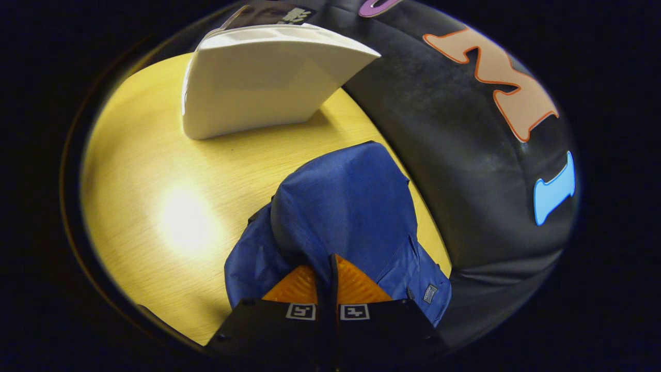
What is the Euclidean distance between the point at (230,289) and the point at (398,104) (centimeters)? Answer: 48.6 centimeters.
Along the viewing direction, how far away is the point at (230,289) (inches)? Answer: 3.6 inches.
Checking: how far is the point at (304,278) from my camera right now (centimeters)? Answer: 9.8 centimeters.
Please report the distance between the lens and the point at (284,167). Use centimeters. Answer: 19.6 centimeters.
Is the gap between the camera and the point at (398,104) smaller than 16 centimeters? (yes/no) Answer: No.
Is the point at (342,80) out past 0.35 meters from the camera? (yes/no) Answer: No.
